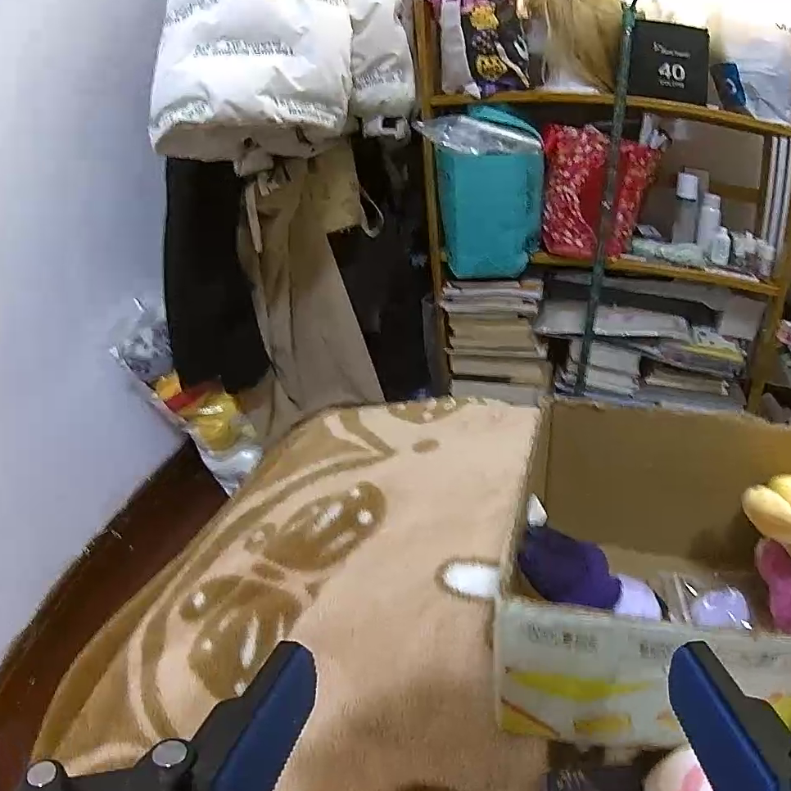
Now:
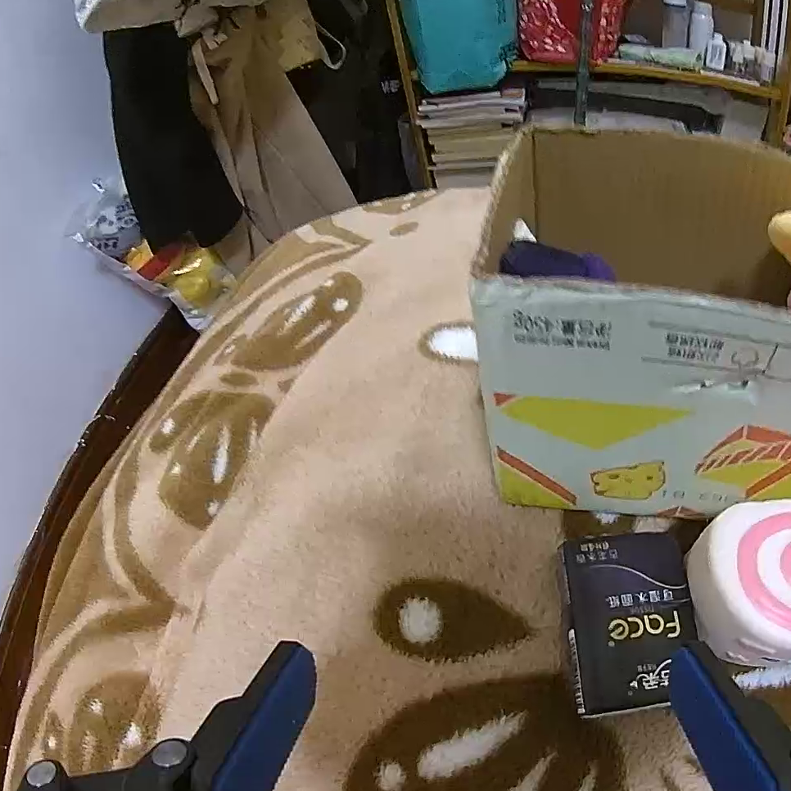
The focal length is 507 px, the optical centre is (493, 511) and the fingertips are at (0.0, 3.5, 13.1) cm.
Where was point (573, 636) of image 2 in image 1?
out of view
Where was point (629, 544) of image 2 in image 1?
[599, 775]
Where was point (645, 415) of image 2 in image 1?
[619, 687]
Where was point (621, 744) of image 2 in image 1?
out of view
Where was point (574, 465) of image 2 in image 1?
[560, 714]
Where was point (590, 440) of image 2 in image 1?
[575, 698]
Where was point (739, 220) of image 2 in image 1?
[719, 480]
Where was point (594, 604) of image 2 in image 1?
out of view
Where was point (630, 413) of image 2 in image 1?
[607, 686]
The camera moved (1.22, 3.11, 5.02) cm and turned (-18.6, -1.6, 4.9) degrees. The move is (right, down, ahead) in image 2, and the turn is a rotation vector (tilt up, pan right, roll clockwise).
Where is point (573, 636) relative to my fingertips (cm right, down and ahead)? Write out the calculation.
In image 1: out of view, so can't triangulate
Depth by eye ≈ 16.8 cm
Right of the camera ≈ 2.7 cm
Down from the camera ≈ 4.3 cm
From the fingertips = (right, down, depth) − fingertips = (2.7, 4.3, 16.8) − (0.0, 3.5, 13.1) = (2.7, 0.8, 3.7) cm
Between the fingers? no
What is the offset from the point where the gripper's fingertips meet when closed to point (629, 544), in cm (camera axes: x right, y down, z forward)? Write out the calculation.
In image 1: (599, 775)
Lens distortion: too large to triangulate
Depth by eye ≈ 17.8 cm
Right of the camera = (x − centre x) × depth ÷ focal length = (629 − 493) × 17.8 ÷ 507 = 4.8 cm
Down from the camera = (y − centre y) × depth ÷ focal length = (544 − 511) × 17.8 ÷ 507 = 1.2 cm
From the fingertips = (right, down, depth) − fingertips = (4.8, 1.2, 17.8) − (0.0, 3.5, 13.1) = (4.8, -2.3, 4.7) cm
Between the fingers? no
